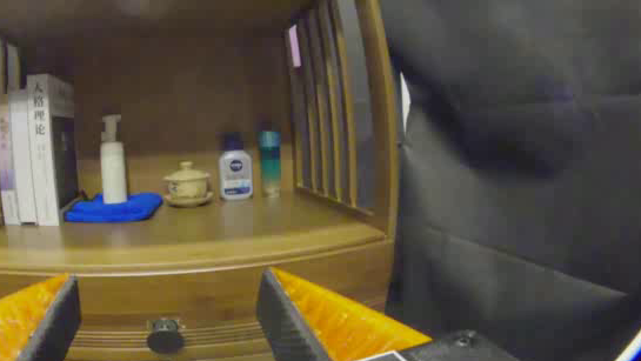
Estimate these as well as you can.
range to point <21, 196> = 444 mm.
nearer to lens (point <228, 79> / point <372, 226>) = Point <372, 226>.
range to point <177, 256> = 395 mm.
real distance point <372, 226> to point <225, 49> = 481 mm.
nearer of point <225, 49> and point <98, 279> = Point <98, 279>.
